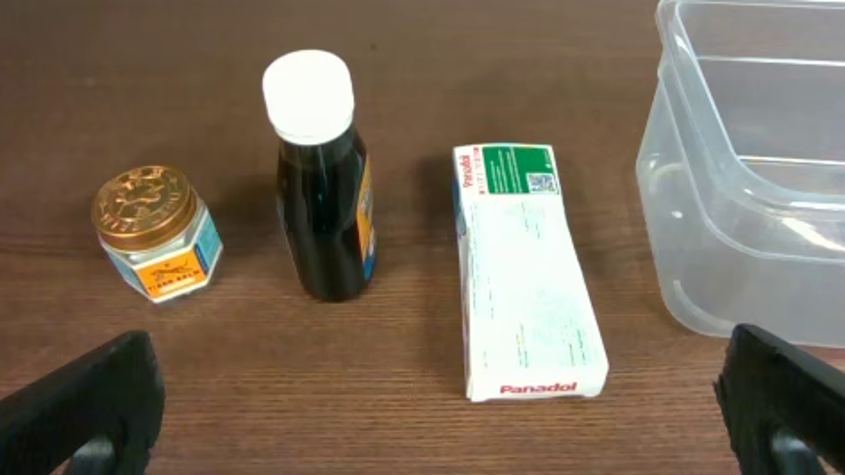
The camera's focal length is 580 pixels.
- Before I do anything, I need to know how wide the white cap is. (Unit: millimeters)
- 29 millimetres
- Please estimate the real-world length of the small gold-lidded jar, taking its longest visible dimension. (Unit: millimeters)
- I'd guess 58 millimetres.
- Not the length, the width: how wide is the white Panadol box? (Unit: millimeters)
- 49 millimetres
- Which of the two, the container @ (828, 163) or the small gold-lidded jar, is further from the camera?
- The container sits farther back.
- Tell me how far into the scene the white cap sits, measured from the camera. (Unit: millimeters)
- I'd estimate 196 millimetres.
